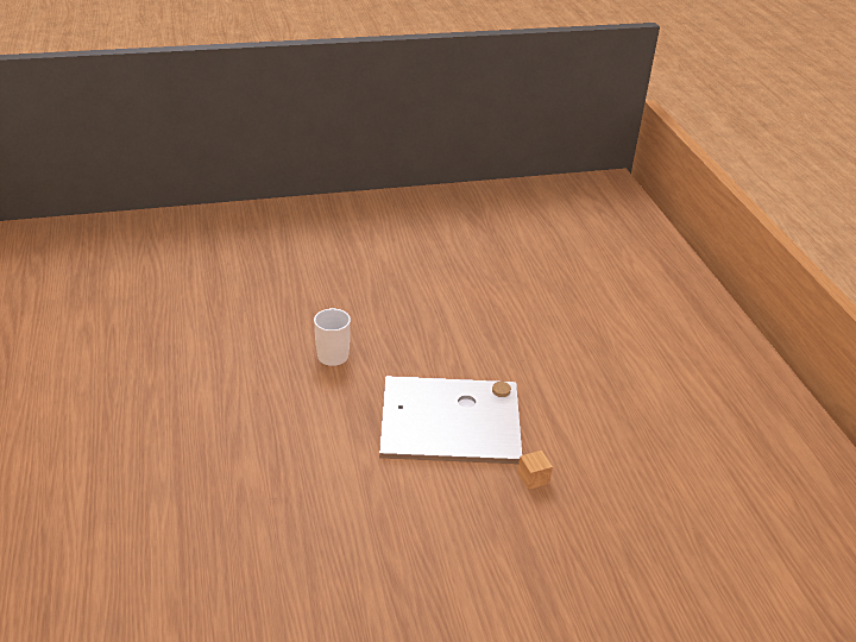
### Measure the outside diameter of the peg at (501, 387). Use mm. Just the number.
24

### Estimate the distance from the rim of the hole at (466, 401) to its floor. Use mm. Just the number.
6

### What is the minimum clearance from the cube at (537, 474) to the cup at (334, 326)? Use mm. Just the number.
290

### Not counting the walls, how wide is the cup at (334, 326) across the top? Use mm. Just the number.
44

